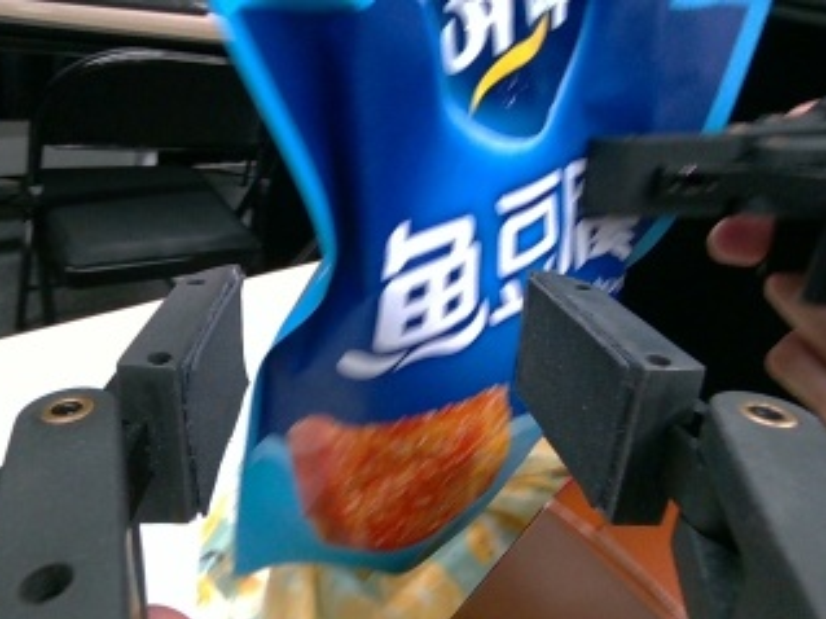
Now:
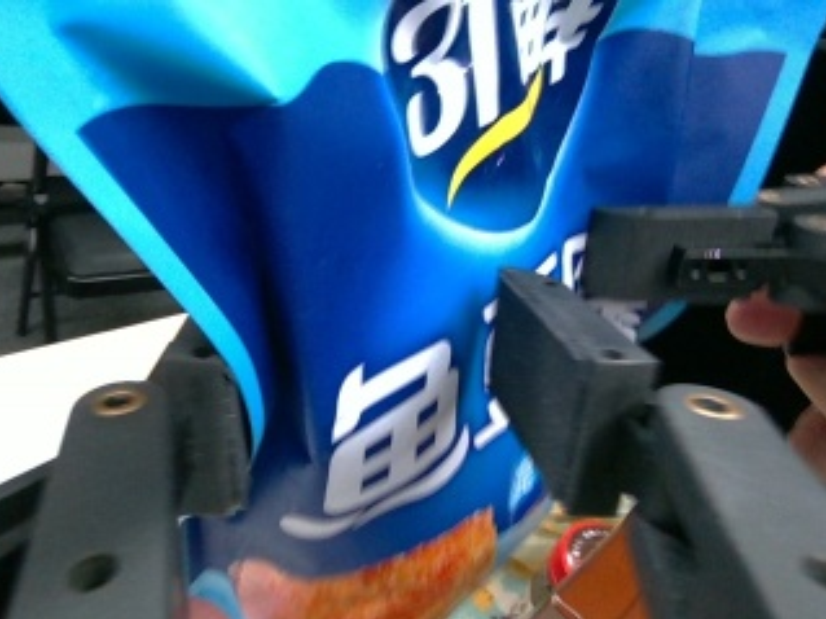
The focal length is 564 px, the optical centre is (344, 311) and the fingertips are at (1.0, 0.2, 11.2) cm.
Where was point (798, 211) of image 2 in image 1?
[761, 136]
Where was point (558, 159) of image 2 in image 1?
[560, 91]
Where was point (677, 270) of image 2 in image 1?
[659, 184]
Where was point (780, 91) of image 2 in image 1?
[743, 40]
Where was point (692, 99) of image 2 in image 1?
[670, 45]
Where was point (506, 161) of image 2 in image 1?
[517, 85]
